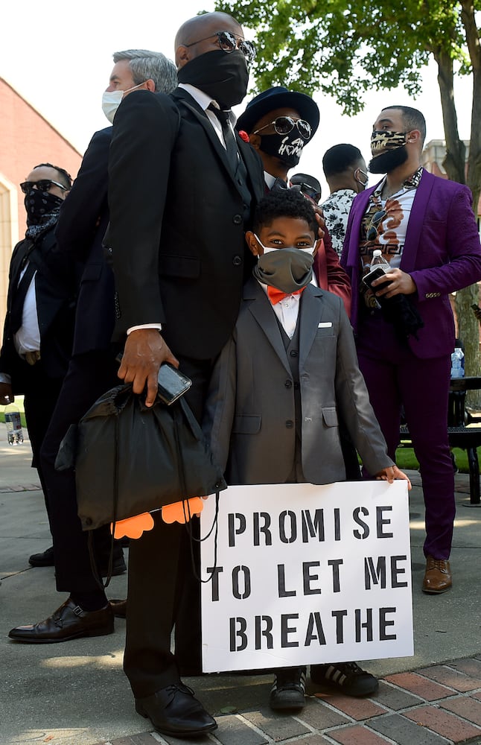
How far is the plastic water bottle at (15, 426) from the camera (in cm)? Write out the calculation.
Edges: (10, 407), (15, 445)
True size ≈ 25.1 cm
Size in the image = sqrt((15 - 10)^2 + (445 - 407)^2) = 38 px
Focal length ≈ 840 px
Distance from the camera = focal length * true size / size in the image = 840 * 25.1 / 38 = 554.8 cm
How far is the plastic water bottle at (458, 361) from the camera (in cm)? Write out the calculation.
Edges: (457, 347), (457, 378)
True size ≈ 23.4 cm
Size in the image = 378 - 347 = 31 px
Distance from the camera = focal length * true size / size in the image = 840 * 23.4 / 31 = 634.1 cm
